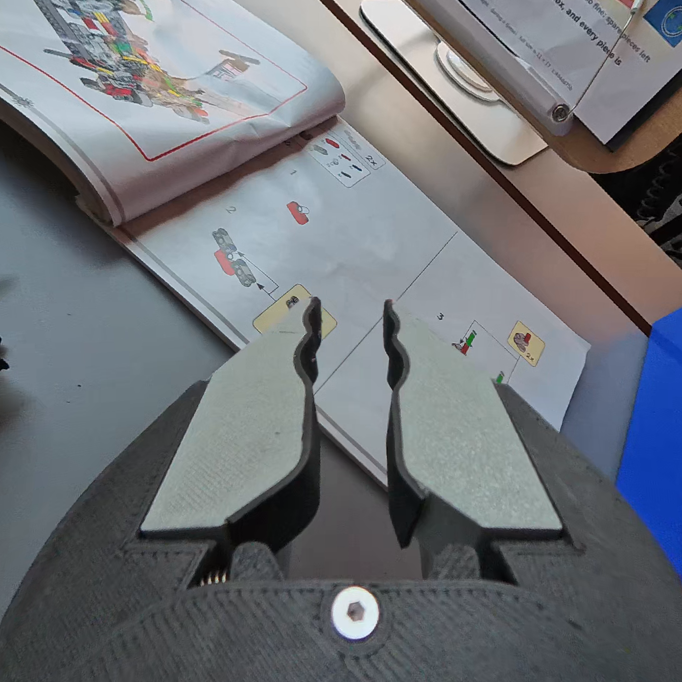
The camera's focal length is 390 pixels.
The camera sees the spot at pixel <541, 471> at a depth of 7.2 centimetres.
As the crow flies, the spot at pixel <481, 66> to the spot at pixel <73, 152> is 29.2 centimetres.
The depth of the spot at pixel <481, 66> is 30.2 centimetres.
The spot at pixel <73, 152> appears at a camera distance of 15.8 centimetres.
The spot at pixel <129, 457> is at a depth of 7.6 centimetres.
